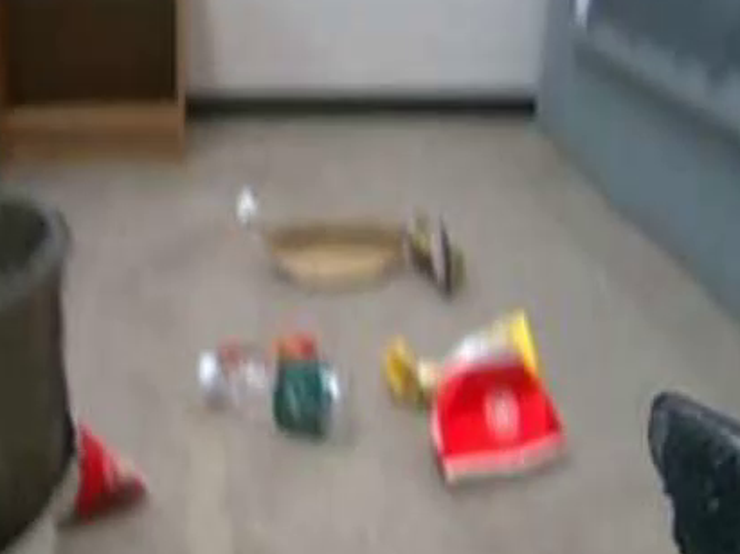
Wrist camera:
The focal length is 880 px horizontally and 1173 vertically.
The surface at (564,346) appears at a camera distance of 1.17 m.
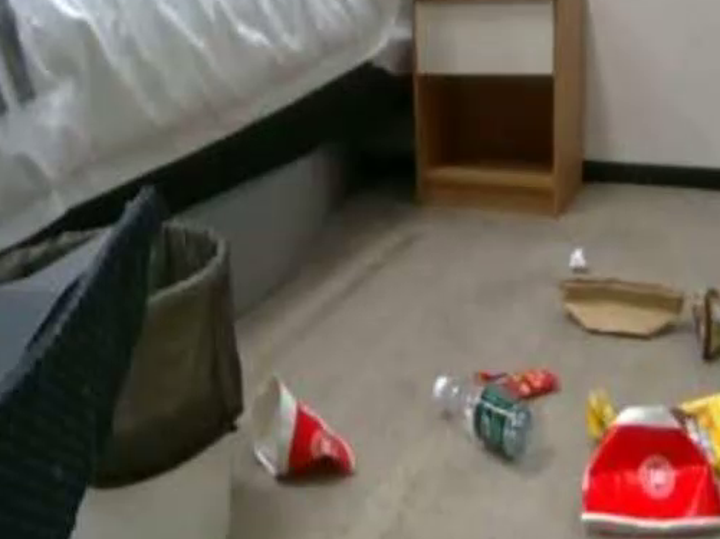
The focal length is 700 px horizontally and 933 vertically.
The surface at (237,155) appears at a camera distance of 1.33 m.
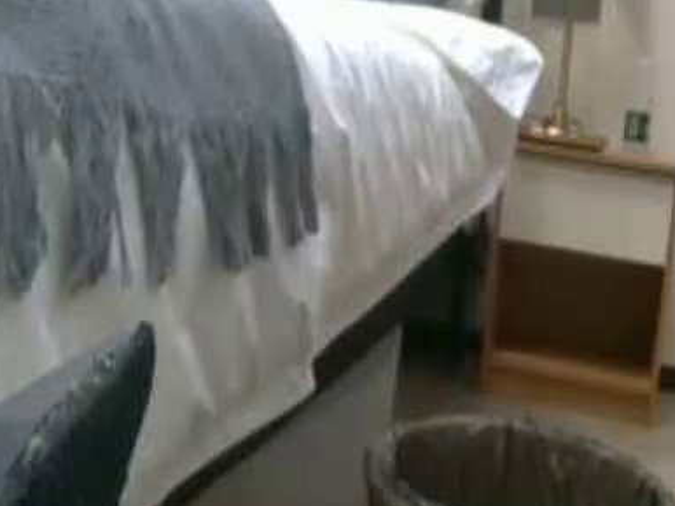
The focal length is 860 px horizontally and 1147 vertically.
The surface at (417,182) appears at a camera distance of 1.18 m.
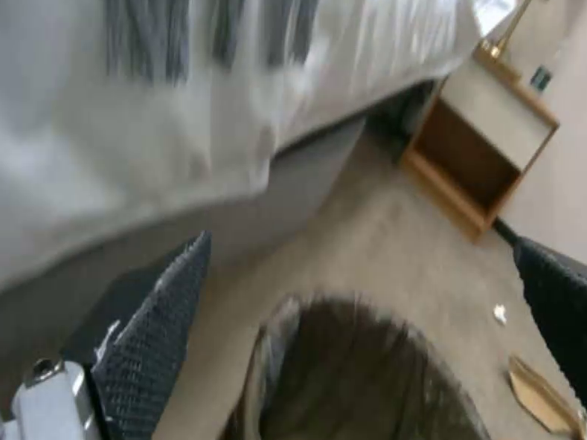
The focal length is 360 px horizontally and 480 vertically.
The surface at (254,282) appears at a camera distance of 0.70 m.
